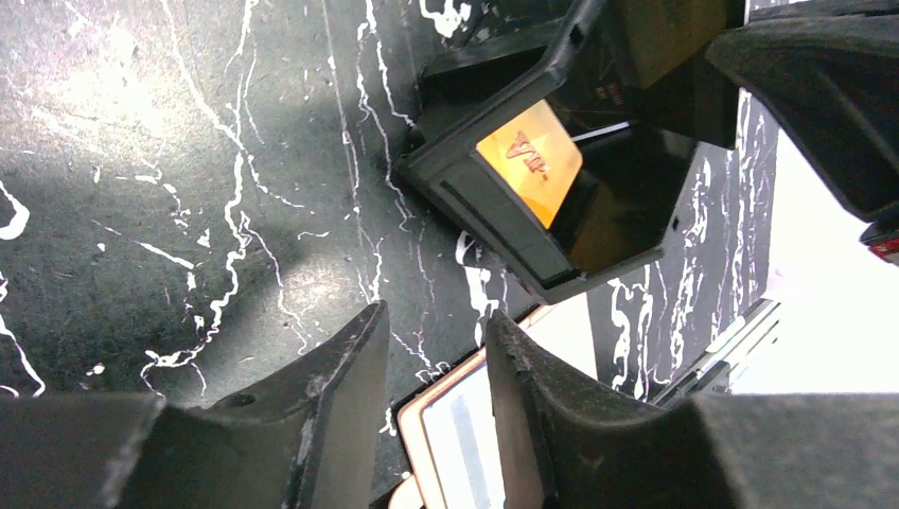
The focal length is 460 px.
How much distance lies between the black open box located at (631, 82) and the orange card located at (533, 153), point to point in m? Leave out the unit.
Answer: 0.058
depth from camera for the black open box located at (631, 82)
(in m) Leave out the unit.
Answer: 0.221
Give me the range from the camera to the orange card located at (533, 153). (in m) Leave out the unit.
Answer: 0.227
